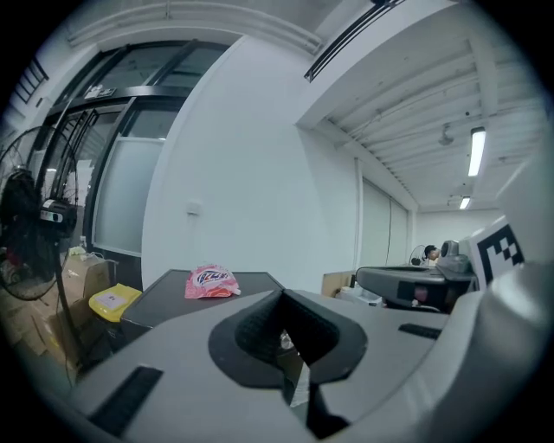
I want to know how far the bag at pixel (213, 281) is from the camera. Answer in inches. It may not be in the frame, in which case answer "None".
18.9
Check if the surface at (316, 251) is closer to camera than the surface at (370, 272).
nope
depth of the surface at (357, 182) relative to the surface at (241, 253), how much more
Answer in inches.
26.2
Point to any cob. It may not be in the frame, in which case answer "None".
None
